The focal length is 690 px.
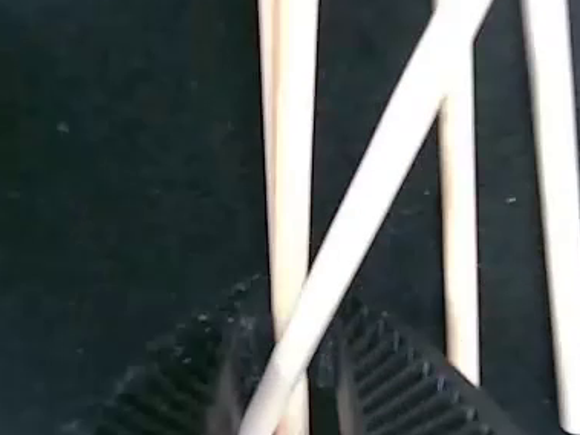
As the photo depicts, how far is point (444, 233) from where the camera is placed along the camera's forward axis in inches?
5.26

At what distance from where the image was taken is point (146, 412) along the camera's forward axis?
0.098 m

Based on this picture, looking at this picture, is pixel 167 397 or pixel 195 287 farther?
pixel 195 287

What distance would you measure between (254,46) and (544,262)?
7.0 centimetres

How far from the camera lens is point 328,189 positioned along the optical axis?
0.133 metres

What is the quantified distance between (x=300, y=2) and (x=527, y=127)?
0.049m

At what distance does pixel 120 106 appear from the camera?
13.2 cm

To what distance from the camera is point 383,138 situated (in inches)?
4.99

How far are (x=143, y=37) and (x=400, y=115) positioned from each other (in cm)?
4.9

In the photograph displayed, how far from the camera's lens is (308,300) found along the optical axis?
0.416ft

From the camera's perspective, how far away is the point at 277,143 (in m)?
0.126

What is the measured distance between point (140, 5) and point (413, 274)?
0.072 metres

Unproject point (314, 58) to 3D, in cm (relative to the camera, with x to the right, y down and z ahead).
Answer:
(0.4, -2.8, 12.3)

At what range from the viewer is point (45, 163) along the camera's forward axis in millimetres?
135

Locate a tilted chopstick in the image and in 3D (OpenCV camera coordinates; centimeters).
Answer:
(392, 166), at (1.9, -1.0, 12.6)

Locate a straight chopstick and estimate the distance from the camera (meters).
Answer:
(294,81), 0.122 meters

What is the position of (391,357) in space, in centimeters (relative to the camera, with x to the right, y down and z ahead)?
(1.6, 2.3, 11.1)
